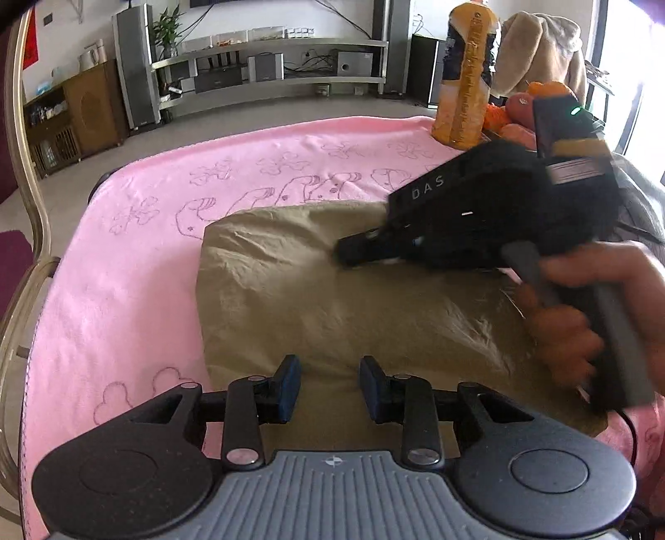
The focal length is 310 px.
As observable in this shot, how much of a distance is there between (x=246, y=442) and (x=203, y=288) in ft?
0.523

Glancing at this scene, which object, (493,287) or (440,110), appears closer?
(493,287)

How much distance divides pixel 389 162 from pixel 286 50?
81.28 inches

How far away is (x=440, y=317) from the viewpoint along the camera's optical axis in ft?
0.554

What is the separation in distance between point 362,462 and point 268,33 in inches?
93.63

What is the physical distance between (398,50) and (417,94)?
388 millimetres

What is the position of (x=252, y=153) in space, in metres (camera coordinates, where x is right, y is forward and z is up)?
(-0.122, 0.410, 0.207)

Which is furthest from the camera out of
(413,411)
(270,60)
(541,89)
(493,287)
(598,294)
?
(270,60)

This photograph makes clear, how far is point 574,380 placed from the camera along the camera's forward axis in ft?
0.446

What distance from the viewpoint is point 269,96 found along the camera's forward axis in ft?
6.230

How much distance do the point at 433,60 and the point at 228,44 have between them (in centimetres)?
140.9

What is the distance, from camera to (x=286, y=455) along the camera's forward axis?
0.207 feet

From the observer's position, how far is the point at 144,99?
146.0 cm

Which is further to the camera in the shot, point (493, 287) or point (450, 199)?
point (493, 287)

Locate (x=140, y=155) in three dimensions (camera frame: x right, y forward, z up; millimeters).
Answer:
(-1103, 1368, 786)

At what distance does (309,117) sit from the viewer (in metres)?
1.649

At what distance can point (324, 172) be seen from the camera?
0.371 meters

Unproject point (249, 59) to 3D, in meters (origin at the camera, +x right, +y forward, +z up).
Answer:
(-0.561, 1.532, 1.532)

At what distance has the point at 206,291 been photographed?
0.656ft

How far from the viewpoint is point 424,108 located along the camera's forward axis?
6.272ft

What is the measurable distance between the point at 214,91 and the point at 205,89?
91mm

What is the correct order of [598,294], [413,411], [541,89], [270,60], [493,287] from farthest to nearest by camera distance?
[270,60] → [541,89] → [493,287] → [598,294] → [413,411]
